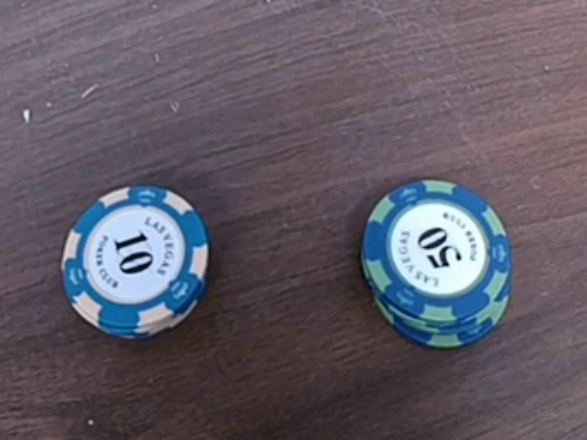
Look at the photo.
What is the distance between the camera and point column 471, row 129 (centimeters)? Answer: 18.0 centimeters or so.
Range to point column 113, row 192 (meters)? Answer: It's about 0.156 meters away.
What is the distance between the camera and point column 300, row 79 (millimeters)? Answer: Approximately 188 millimeters.
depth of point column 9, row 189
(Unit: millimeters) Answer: I'd estimate 172 millimeters.
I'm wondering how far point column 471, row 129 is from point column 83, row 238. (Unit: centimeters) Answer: Roughly 12.3 centimeters in a straight line.
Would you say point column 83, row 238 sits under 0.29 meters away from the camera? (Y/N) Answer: Y.
